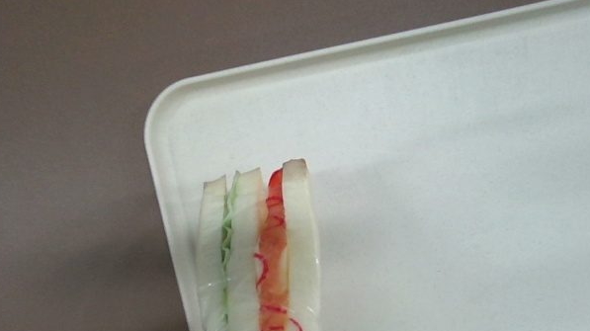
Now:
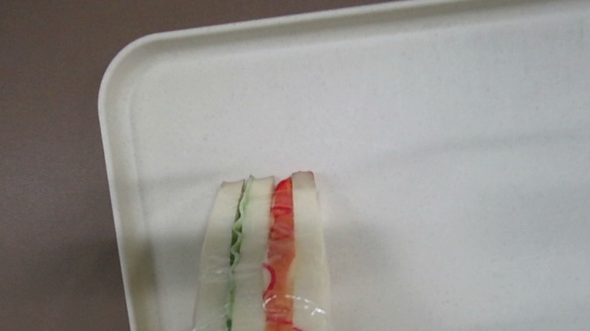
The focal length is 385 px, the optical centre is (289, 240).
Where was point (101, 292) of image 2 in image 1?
[157, 290]
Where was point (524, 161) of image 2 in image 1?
[490, 153]
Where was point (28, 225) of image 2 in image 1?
[92, 241]
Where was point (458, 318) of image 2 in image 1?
[448, 284]
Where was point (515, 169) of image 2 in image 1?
[483, 160]
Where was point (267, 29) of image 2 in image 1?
[275, 66]
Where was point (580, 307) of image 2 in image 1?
[544, 266]
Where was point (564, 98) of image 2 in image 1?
[517, 100]
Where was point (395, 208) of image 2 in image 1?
[390, 200]
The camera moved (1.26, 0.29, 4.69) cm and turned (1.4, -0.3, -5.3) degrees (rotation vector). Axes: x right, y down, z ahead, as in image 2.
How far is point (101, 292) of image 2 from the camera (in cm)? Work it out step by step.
In image 1: (157, 290)
Lens distortion: small
Corrected for the turn = (157, 290) rotated by (-1.4, 0.3, 5.3) degrees = (154, 287)
Parallax in x = 154 - 101 = 53 px
Pixels from centre = 154 - 289 = -135 px
Depth = (focal length · move right - pixels from centre · move ahead) / parallax = (385 · 1.26 - (-135) · 4.69) / 53 = (485.1 - (-633.15)) / 53 = 1118.25 / 53 = 21.1 cm
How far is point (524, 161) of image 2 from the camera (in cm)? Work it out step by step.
In image 1: (490, 153)
Lens distortion: small
Corrected for the turn = (490, 153) rotated by (-1.4, 0.3, 5.3) degrees = (498, 182)
Parallax in x = 498 - 524 = -26 px
Pixels from centre = 498 - 289 = 209 px
Depth = (focal length · move right - pixels from centre · move ahead) / parallax = (385 · 1.26 - 209 · 4.69) / (-26) = (485.1 - 980.21) / (-26) = -495.11 / (-26) = 19.0 cm
